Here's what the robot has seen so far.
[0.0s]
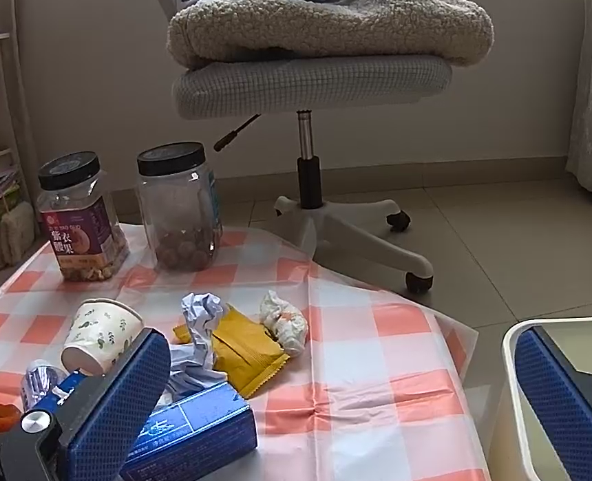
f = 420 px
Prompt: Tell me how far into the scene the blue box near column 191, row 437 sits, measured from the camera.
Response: 26.4 cm

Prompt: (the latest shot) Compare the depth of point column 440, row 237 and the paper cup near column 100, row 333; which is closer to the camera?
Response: the paper cup near column 100, row 333

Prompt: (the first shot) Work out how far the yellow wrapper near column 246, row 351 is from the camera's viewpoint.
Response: 39.6 cm

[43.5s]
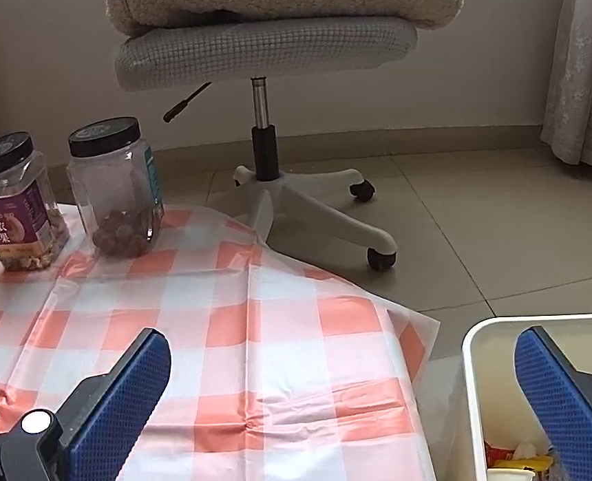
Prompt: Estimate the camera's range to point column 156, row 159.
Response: 136.4 cm

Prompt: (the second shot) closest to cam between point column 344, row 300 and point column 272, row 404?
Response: point column 272, row 404

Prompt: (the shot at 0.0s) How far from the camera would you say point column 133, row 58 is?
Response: 124.1 cm

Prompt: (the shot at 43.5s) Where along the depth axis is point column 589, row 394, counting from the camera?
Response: 7.0 cm

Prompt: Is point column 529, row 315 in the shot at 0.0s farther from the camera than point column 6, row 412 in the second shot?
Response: yes

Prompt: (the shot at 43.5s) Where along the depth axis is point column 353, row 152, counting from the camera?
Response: 139.7 cm

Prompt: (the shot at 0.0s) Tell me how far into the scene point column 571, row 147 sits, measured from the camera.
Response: 126.5 cm

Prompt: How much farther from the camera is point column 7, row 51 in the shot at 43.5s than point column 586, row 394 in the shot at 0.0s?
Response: 101.4 cm

